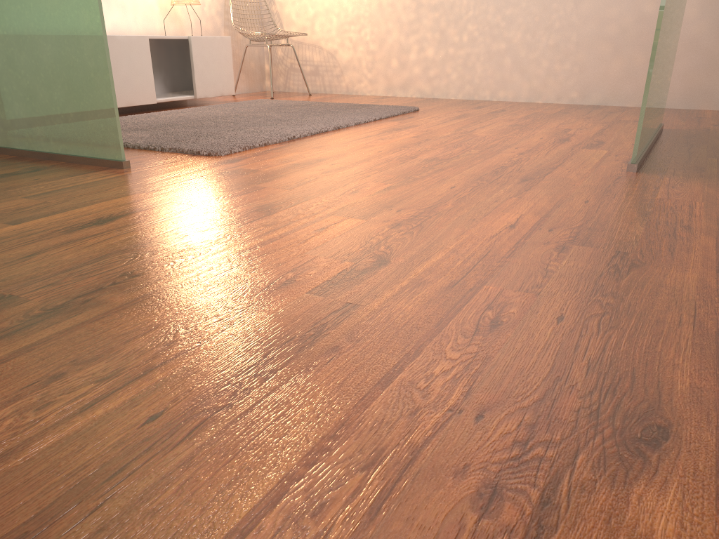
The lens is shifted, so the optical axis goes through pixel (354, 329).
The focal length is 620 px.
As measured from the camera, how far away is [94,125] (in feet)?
7.20

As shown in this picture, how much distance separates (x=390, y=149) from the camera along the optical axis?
8.51 feet

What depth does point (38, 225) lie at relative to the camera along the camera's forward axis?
60.1 inches

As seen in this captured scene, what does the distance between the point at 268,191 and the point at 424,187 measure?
18.9 inches

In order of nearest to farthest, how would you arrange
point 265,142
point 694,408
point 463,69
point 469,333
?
point 694,408 < point 469,333 < point 265,142 < point 463,69

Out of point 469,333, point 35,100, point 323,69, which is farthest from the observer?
point 323,69

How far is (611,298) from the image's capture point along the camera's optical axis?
1.10m

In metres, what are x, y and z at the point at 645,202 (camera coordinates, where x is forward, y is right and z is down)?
(1.75, 0.82, -0.36)

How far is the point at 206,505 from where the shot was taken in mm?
608

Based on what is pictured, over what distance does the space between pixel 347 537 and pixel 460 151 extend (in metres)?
2.24

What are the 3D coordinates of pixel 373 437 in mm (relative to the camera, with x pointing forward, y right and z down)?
(713, 21, 124)

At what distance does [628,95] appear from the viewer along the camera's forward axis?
430 cm

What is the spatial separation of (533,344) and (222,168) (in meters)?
1.60

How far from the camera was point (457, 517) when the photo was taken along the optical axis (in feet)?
1.95

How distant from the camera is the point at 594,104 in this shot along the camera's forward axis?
4.41 meters

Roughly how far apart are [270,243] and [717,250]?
0.98m

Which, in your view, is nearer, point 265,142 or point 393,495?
point 393,495

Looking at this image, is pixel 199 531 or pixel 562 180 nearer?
pixel 199 531

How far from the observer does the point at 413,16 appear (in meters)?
4.77

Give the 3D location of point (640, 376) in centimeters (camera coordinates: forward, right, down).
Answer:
(84, 39, 6)

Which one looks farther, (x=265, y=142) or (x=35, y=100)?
(x=265, y=142)

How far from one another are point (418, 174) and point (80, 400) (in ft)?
5.17

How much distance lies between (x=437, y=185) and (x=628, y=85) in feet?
10.1
